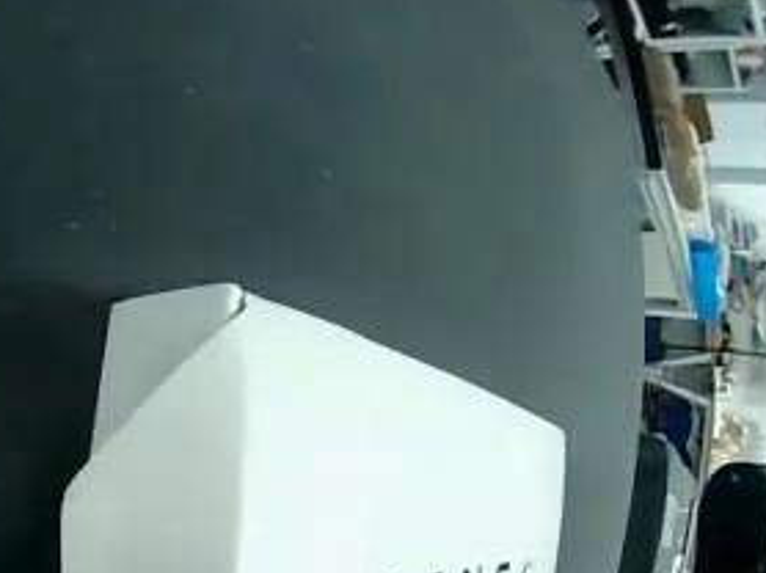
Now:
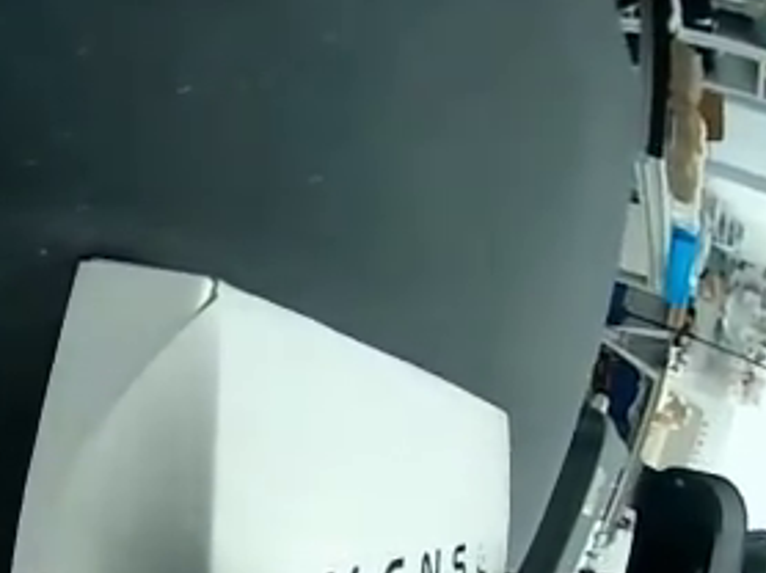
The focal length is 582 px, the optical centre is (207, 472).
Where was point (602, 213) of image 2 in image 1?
[611, 219]
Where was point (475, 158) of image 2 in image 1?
[472, 171]
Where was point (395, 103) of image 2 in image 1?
[382, 121]
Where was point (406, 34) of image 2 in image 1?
[378, 59]
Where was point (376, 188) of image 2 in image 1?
[382, 199]
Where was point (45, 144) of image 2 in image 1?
[67, 159]
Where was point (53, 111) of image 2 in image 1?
[71, 132]
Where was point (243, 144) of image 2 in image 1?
[248, 160]
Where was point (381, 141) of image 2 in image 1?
[377, 156]
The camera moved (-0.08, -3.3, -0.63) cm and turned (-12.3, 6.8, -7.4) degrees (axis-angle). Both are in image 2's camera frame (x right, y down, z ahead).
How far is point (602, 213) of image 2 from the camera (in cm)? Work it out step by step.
Match in image 1: (611, 219)
Lens distortion: too large to triangulate
Depth by eye ≈ 42.1 cm
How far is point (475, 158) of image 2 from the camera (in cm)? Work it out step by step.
Match in image 1: (472, 171)
Lens distortion: too large to triangulate
Depth by eye ≈ 22.0 cm
